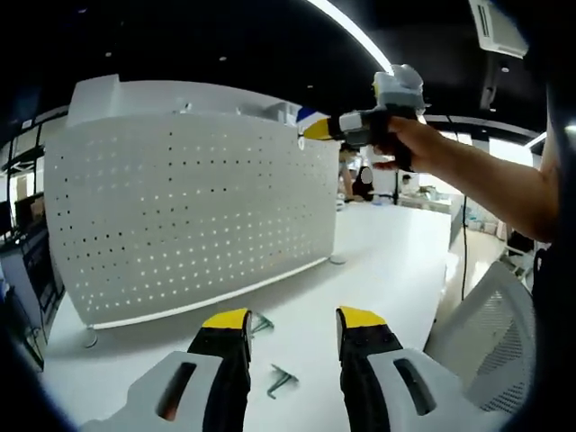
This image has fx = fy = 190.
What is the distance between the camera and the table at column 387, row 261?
555 millimetres
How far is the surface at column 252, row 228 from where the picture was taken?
394 millimetres
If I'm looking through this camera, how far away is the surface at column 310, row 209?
501 millimetres
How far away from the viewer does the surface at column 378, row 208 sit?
1578 millimetres
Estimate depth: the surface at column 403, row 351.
53 millimetres
